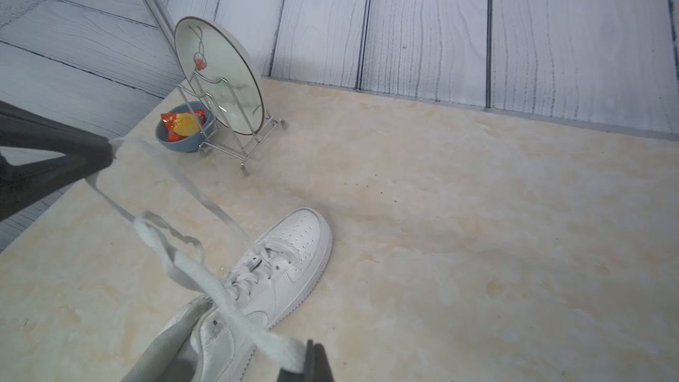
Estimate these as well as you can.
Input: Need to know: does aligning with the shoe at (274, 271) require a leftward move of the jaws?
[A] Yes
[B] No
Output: A
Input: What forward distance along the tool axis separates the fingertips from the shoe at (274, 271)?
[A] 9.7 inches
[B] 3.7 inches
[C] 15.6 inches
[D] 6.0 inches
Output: D
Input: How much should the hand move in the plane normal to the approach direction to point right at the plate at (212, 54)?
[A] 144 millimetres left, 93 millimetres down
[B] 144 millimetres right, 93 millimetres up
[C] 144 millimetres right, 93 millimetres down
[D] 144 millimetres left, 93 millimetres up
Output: D
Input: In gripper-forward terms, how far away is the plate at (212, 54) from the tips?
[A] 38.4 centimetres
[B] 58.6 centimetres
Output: A
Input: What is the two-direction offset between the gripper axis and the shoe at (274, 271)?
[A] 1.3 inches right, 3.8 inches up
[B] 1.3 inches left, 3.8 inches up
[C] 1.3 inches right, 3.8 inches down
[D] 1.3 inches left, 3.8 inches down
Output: D
